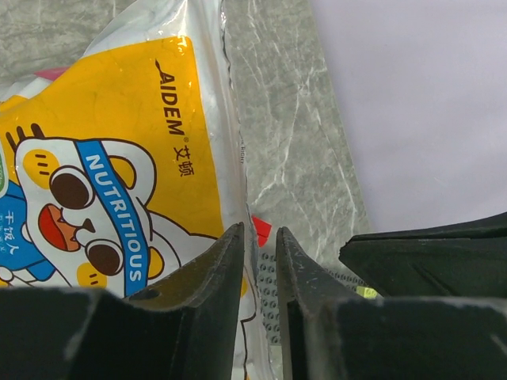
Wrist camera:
How far to the side of the end effector does the bag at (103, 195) lie? Give it in m. Number only. Positive means right.
-0.090

If the end effector travels 0.083 m straight along where it's pointed, does it stop short of the bag? Yes or no?
no

